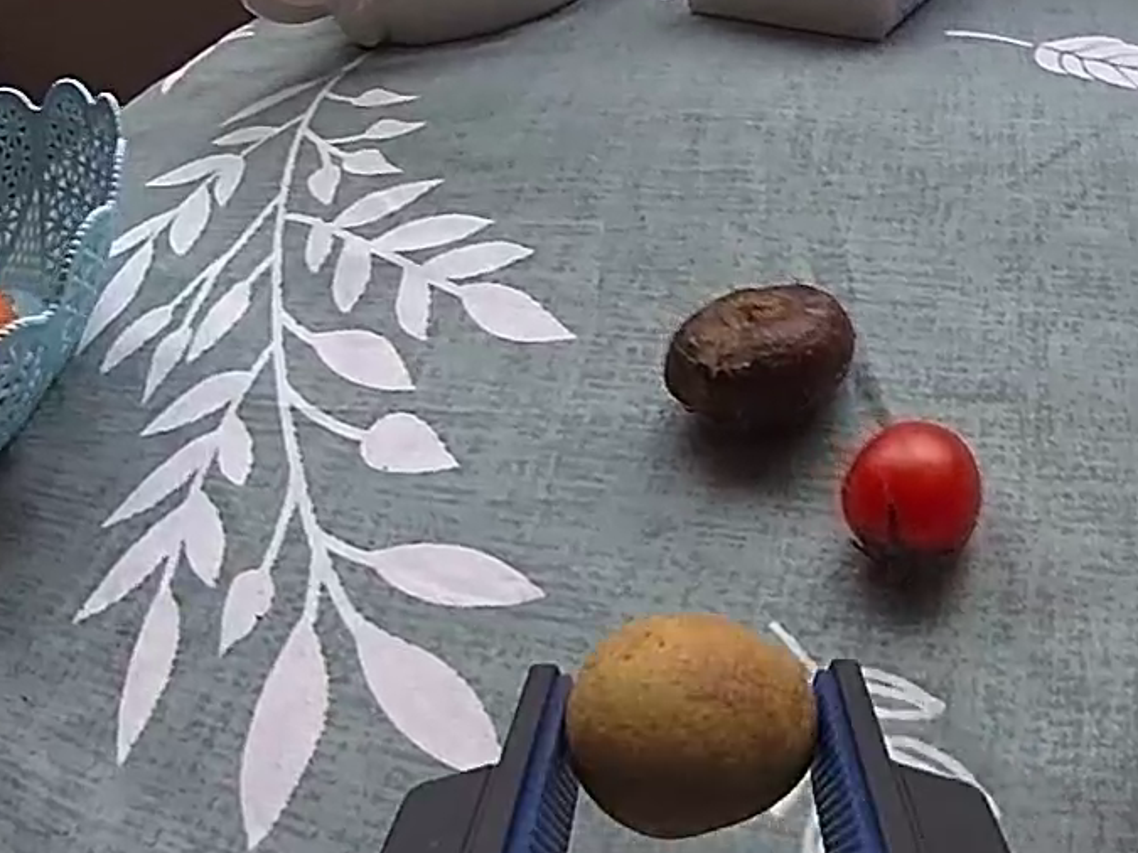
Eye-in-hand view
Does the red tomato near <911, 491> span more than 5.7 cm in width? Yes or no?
no
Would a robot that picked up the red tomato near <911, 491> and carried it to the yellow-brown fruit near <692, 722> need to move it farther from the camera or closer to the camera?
closer
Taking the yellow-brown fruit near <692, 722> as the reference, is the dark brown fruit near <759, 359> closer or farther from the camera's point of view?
farther
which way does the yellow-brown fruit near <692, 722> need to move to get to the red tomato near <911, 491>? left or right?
right
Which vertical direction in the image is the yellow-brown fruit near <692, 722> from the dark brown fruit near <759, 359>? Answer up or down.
down
